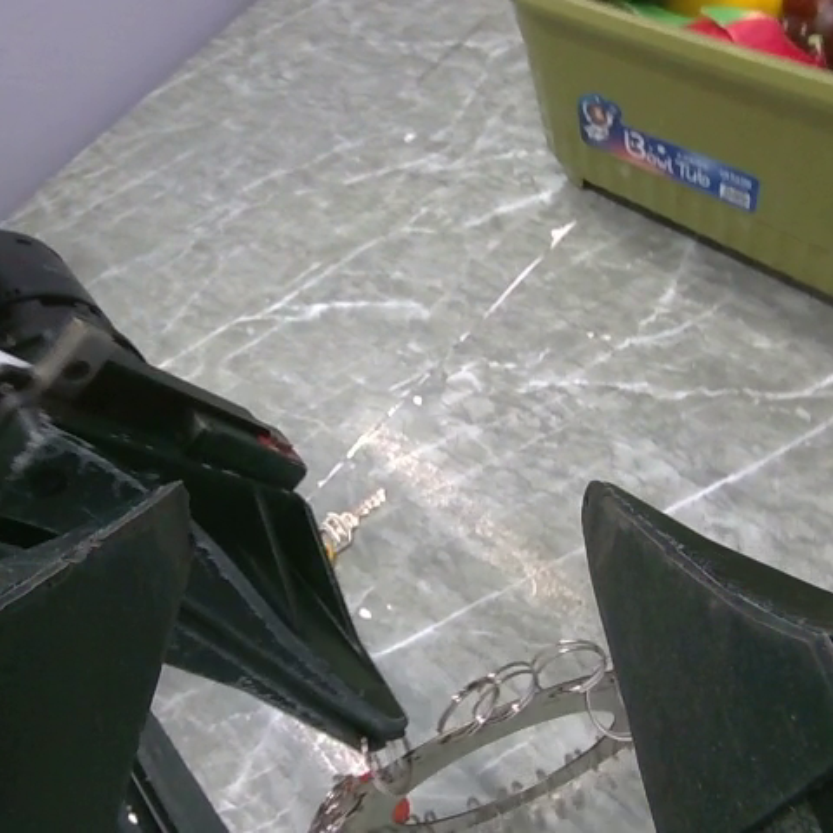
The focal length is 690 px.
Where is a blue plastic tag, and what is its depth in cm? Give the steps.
Location: (606, 131)
Endpoints: (579, 113), (757, 202)
Size in pixels = sqrt((757 - 579)**2 + (202 - 113)**2) = 199 px
Real size ~ 12.0 cm
Depth = focal length * real size / size in pixels = 690 * 12.0 / 199 = 41.6 cm
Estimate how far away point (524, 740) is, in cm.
35.0
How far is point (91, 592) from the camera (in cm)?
10.3
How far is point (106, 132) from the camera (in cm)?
72.6
